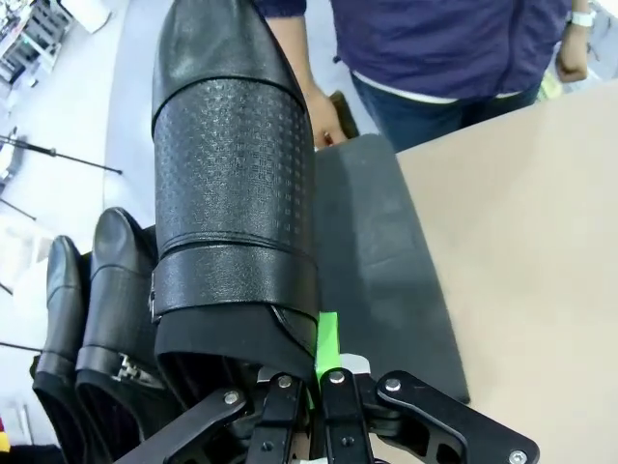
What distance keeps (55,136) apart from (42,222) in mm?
844

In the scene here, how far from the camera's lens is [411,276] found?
0.28 m

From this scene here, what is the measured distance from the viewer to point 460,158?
0.39 metres

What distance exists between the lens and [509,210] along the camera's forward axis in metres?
0.36

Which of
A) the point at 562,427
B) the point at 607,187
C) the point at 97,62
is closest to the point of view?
the point at 562,427

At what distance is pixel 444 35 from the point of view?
34.3 cm

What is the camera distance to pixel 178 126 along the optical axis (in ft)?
0.44

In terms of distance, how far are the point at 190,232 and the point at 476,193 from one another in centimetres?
34.9

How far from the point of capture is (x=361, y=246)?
0.29 metres

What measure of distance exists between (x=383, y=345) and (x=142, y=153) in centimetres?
200.0

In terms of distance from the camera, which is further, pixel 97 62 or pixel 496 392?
pixel 97 62

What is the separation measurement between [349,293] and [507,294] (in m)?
0.18

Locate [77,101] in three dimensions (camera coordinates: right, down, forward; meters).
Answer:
(-2.027, -1.179, 2.401)

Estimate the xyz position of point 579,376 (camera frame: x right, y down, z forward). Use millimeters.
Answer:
(290, 150, 278)

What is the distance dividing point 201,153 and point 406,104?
0.44m

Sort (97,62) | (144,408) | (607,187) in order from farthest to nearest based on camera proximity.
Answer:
(97,62) > (607,187) > (144,408)

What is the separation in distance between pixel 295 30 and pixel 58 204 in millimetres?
2383

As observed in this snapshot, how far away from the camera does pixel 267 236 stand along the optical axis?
12.1cm

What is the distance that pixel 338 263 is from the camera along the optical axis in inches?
11.47

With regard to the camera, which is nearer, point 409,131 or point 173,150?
point 173,150

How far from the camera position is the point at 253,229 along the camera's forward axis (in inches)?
4.71

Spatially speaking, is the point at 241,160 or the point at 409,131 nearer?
the point at 241,160

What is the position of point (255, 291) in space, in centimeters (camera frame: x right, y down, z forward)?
(-1.8, 1.8, 11.3)
